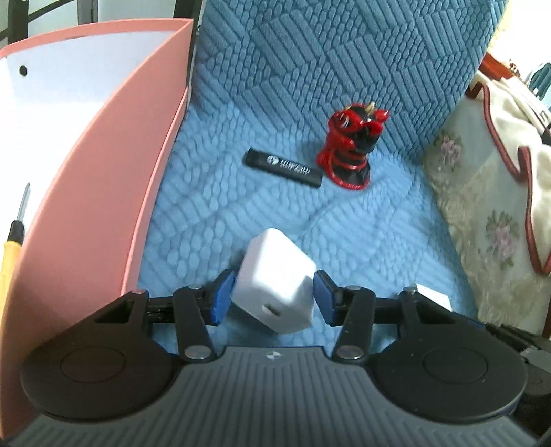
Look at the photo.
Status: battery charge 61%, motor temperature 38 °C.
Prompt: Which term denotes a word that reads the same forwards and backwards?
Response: A palindrome

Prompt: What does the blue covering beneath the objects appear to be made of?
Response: Textured or quilted fabric

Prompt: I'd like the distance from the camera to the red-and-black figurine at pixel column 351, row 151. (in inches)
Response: 10.2 inches or so.

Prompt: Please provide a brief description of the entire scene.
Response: A black two-fingered gripper is positioned around a white, faceted object above a blue textured fabric. A pink-walled container with a white interior stands on the left, while patterned fabric appears on the right. Several small items, including a red and black object, rest on the blue surface.

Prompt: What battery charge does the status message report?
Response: The status message reports a battery charge of 61%.

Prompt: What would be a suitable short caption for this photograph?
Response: Robotic gripper at a white block

